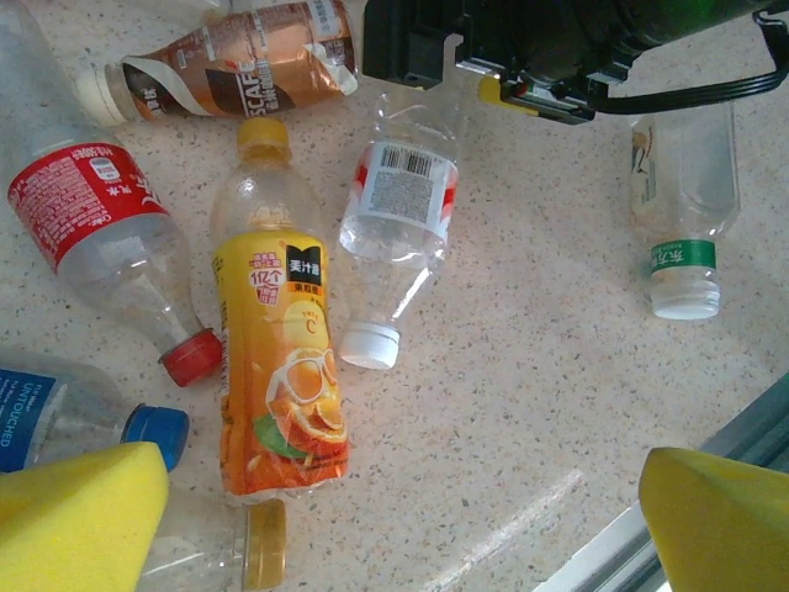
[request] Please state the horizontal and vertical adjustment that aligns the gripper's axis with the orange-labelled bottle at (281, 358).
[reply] left 5.6 centimeters; down 5.6 centimeters
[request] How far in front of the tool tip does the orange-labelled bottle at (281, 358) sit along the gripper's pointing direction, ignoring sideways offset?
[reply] 11.9 centimeters
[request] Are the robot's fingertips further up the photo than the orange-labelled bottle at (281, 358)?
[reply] no
